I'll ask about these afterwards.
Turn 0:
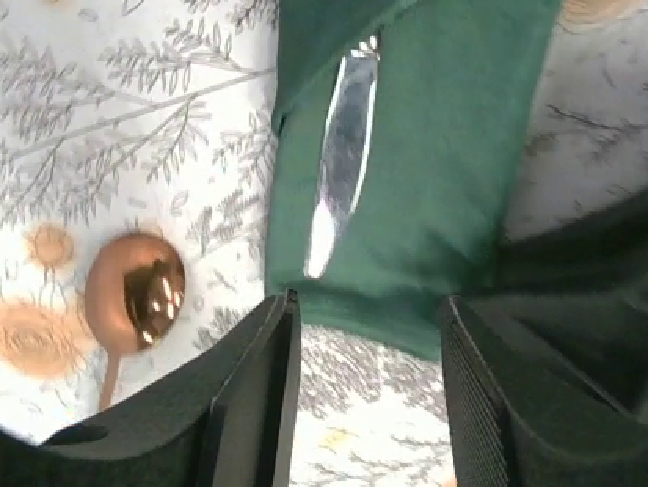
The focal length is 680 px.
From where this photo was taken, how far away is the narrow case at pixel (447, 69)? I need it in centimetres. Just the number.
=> 21.2
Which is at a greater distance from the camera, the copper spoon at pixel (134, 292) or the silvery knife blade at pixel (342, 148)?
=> copper spoon
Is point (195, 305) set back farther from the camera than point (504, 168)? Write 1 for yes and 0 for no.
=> 1
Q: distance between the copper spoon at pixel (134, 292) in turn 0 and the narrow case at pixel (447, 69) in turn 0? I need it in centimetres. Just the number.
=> 15.9
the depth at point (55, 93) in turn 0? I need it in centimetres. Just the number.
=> 25.3
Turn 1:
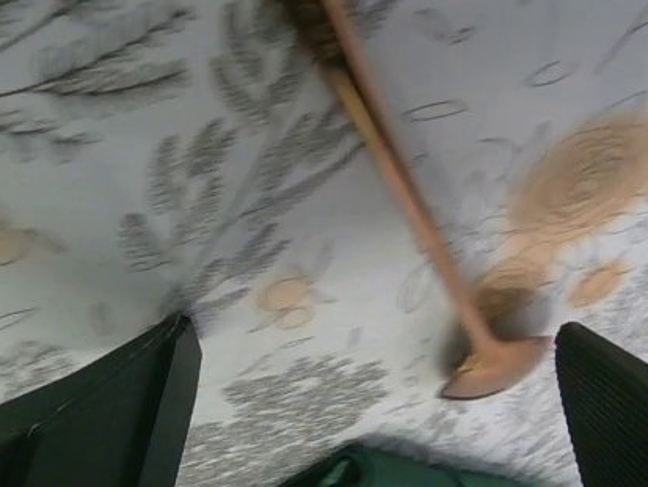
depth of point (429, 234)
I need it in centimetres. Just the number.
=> 15.5
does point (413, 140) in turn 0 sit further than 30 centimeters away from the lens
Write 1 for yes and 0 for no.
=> 0
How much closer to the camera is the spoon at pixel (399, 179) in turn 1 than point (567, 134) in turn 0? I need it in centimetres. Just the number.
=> 9.5
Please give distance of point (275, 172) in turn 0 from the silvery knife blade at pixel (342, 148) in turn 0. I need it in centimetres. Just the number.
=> 2.6
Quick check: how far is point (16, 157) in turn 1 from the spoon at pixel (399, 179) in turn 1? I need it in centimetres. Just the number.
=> 6.9
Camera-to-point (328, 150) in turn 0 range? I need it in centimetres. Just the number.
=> 23.4
